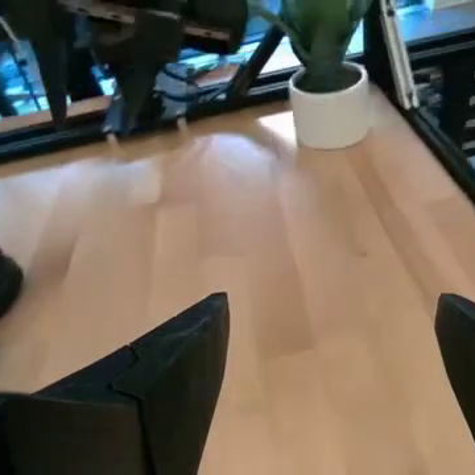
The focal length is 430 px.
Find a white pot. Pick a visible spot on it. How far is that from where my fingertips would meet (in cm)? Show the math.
Where the fingertips would meet: at (325, 316), depth: about 11.0 cm
White pot: at (333, 112), depth: about 50.4 cm
Ahead = object depth - fingertip depth = 50.4 - 11.0 = 39.4 cm
Right of the fingertips: about 4.5 cm
Down from the fingertips: about -17.2 cm
Straight-line distance = sqrt(ahead^2 + right^2 + down^2) = sqrt(39.4^2 + 4.5^2 + (-17.2)^2) = 43.2 cm
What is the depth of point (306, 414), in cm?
30.0
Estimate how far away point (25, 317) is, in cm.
40.8
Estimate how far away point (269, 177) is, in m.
0.52
